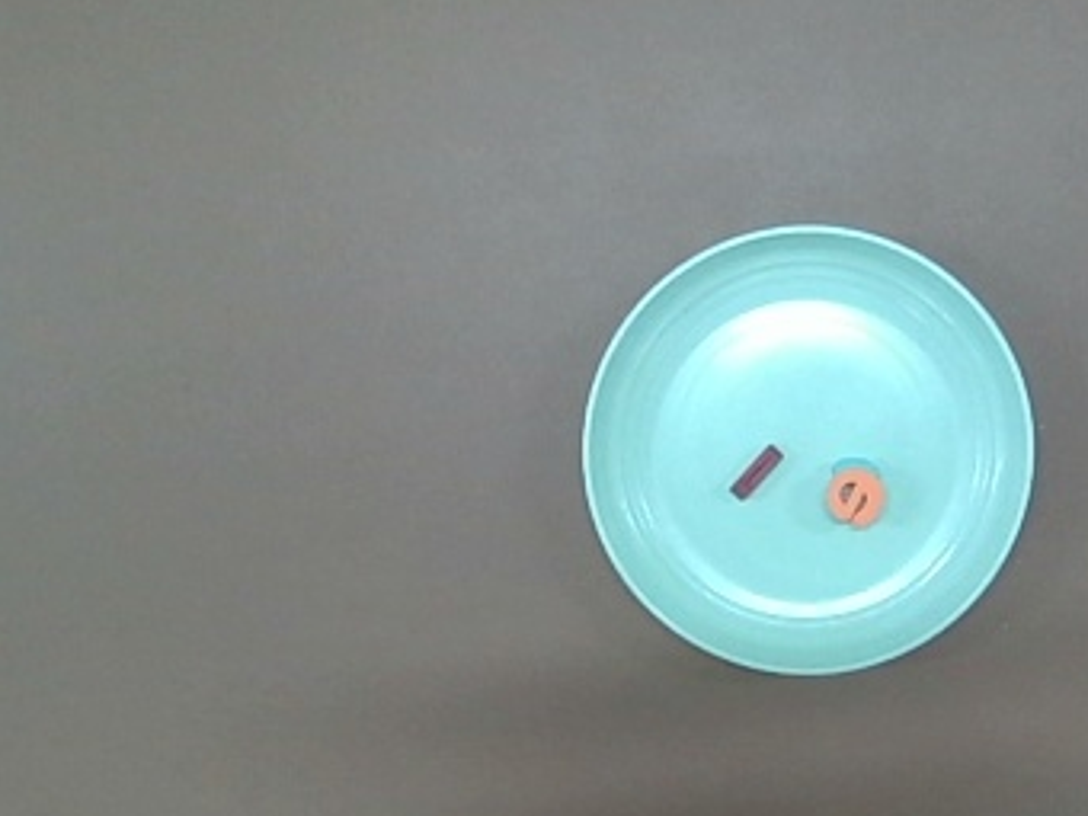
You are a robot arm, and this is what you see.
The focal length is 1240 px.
Input: Width of the green plate please. Roughly is fine.
Output: Approx. 20 centimeters.
Input: I need the actual distance from the teal letter @ (849, 462) to the green plate @ (718, 564), not the on-screen one. Roughly is fine.
Output: Approx. 8 centimeters.
